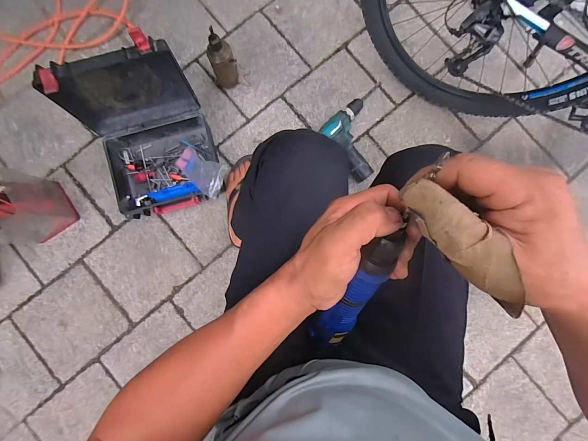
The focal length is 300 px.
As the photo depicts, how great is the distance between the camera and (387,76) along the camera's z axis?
0.903 meters

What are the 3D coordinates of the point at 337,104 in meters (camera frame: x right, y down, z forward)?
(0.128, -0.347, 0.898)

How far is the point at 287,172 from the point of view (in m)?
0.409

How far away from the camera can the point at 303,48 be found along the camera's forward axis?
91.0 centimetres

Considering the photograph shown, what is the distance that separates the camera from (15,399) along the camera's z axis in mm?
801

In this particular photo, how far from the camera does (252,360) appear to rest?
28.9cm

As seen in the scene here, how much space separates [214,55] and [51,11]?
0.560 metres

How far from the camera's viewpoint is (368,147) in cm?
89.7

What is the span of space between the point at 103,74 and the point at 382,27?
0.690 metres

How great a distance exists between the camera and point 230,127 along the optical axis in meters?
0.894

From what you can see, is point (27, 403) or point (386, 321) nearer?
point (386, 321)

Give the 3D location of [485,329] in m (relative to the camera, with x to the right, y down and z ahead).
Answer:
(0.543, 0.309, 0.852)

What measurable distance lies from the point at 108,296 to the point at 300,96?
0.799 meters

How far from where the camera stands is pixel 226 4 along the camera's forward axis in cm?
91.1

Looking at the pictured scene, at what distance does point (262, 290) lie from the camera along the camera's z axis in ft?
0.890

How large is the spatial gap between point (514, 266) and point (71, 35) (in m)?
1.188

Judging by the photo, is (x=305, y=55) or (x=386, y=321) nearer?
(x=386, y=321)

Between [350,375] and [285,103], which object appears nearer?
[350,375]

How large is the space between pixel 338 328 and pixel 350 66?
81.1 centimetres

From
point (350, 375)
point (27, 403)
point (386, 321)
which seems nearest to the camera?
point (350, 375)

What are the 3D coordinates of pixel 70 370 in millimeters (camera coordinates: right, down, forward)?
(-607, 406, 813)

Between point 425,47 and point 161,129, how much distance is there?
817 mm

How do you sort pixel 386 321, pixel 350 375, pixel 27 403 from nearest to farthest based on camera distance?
pixel 350 375
pixel 386 321
pixel 27 403
